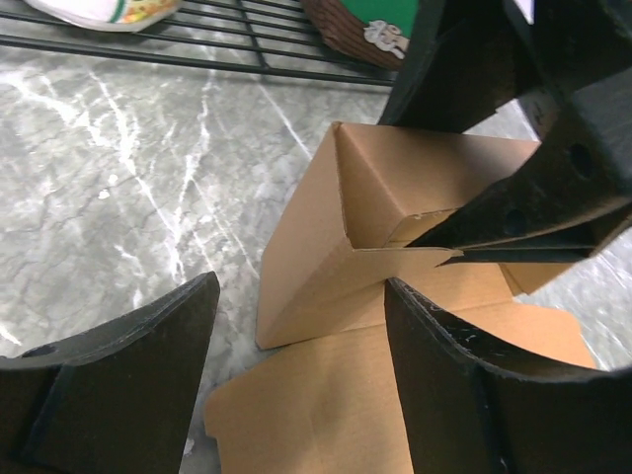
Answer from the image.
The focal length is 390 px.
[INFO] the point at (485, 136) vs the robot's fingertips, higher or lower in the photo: Higher.
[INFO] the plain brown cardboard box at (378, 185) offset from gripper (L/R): 2.6cm right.
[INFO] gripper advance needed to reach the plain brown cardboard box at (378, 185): 1.1cm.
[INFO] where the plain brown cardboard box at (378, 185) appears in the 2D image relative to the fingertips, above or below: Above.
